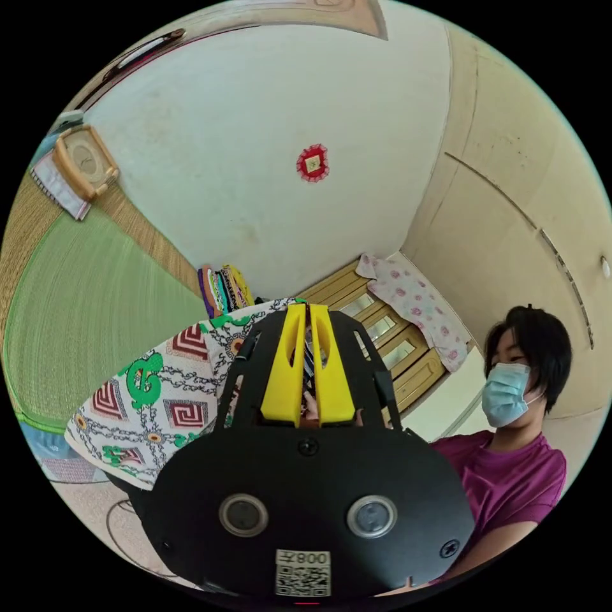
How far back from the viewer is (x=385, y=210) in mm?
2211

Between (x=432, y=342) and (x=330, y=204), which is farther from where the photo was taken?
(x=432, y=342)

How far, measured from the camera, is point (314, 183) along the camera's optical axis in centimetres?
138.5

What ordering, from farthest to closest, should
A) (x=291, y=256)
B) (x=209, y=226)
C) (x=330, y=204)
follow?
(x=291, y=256), (x=330, y=204), (x=209, y=226)

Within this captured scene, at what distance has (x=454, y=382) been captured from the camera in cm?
201.3

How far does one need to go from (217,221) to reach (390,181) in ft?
6.743

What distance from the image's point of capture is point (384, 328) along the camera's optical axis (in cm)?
249.4

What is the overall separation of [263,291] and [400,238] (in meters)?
2.899

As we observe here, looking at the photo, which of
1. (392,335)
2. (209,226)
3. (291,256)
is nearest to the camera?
(209,226)

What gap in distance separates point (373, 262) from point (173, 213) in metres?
2.803

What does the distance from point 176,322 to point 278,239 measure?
4.234ft

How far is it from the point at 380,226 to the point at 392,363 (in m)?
2.071

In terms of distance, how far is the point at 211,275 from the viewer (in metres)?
1.428

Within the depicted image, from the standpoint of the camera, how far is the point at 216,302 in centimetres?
128.9

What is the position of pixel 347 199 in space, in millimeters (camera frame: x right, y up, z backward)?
(427, 1233, -1739)

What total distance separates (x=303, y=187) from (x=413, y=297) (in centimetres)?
216.7

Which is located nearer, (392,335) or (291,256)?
(291,256)

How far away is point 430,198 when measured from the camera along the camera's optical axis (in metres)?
2.230

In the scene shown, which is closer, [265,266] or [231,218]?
[231,218]

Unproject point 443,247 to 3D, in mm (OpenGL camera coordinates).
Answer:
(2430, 1161, -2576)

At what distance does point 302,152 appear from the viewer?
1.064 metres

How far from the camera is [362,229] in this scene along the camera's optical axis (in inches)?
92.86

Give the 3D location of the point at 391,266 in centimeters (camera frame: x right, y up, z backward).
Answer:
(140.0, 76.9, -280.6)
